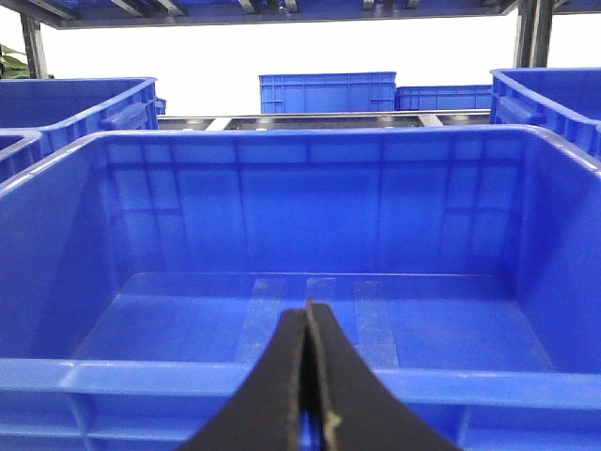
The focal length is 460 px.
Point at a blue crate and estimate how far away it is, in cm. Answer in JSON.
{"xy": [312, 93], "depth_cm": 148.0}
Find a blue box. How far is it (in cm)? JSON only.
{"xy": [68, 103], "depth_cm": 78.3}
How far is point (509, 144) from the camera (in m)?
0.43
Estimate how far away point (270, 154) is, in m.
0.45
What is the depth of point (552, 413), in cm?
16.5
